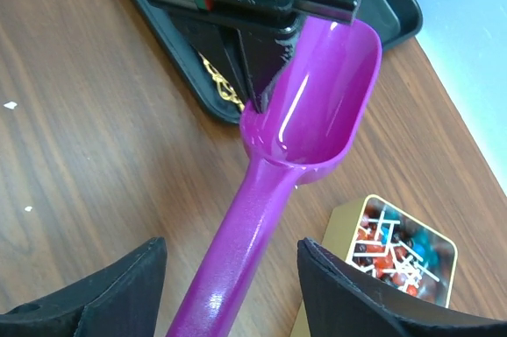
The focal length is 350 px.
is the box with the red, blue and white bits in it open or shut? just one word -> open
How far apart sideways are the gripper tips and the scoop handle at pixel (235, 276), and in what direction? -> It's 2 mm to the right.
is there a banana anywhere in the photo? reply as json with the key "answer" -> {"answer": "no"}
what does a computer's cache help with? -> faster access to frequently used data
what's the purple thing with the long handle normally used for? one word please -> scooping
